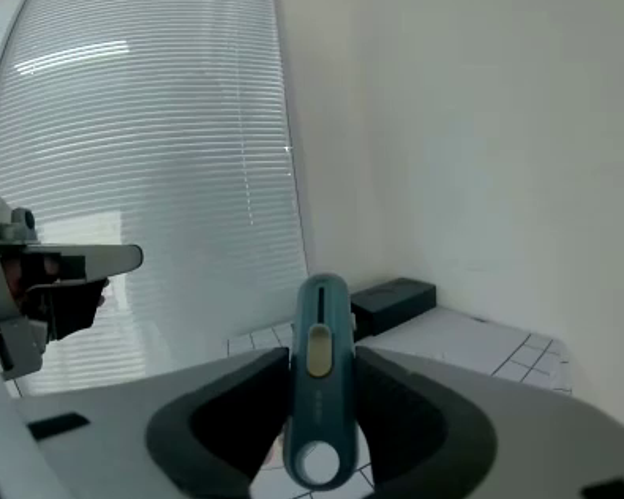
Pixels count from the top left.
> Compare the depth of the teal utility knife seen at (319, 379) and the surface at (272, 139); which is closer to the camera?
The teal utility knife seen at (319, 379) is nearer the lens.
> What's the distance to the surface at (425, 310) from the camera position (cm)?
Looks like 58cm.
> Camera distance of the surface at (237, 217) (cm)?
That's 63cm.
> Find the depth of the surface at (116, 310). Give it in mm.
It's roughly 530mm from the lens.
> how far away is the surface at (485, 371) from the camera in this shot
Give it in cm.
Approximately 31cm.
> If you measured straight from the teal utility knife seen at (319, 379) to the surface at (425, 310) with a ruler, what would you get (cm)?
57cm
